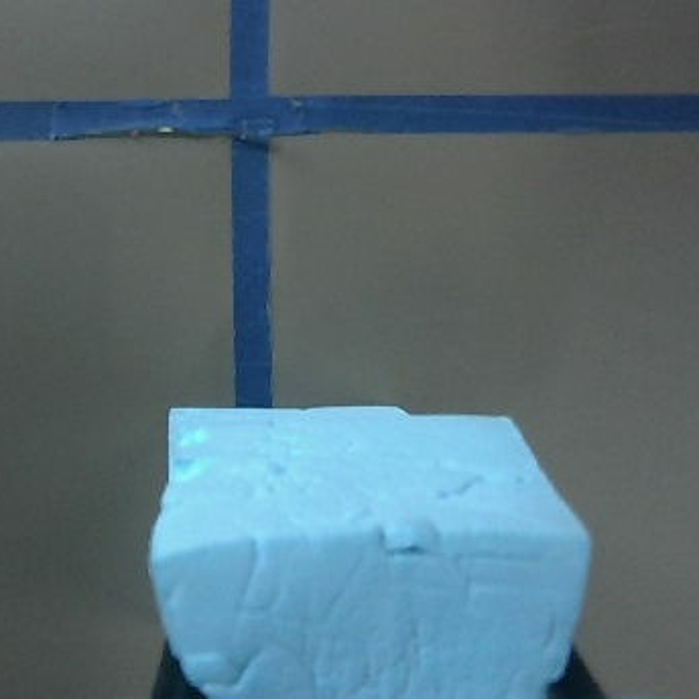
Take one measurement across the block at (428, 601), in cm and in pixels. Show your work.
Real size ≈ 5.7 cm
Endpoints: (157, 601), (580, 601)
Size in pixels = 580 - 157 = 423 px
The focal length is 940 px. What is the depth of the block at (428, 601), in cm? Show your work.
Depth = focal length × real size / size in pixels = 940 × 5.7 / 423 = 12.7 cm
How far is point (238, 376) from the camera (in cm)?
24.9
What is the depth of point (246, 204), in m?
0.246
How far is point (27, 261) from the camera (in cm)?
24.3
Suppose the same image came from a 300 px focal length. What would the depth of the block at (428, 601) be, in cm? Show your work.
Depth = focal length × real size / size in pixels = 300 × 5.7 / 423 = 4.0 cm
